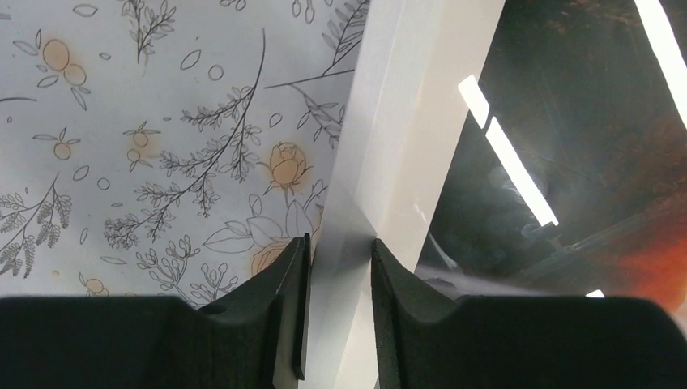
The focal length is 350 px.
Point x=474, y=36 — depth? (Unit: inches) About 5.1 inches
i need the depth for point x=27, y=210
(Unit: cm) About 17.1 centimeters
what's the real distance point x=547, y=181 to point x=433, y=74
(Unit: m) About 0.065 meters
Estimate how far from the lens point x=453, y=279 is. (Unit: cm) About 17.3 centimeters
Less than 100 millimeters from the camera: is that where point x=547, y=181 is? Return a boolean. False
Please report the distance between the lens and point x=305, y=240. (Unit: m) About 0.140 meters
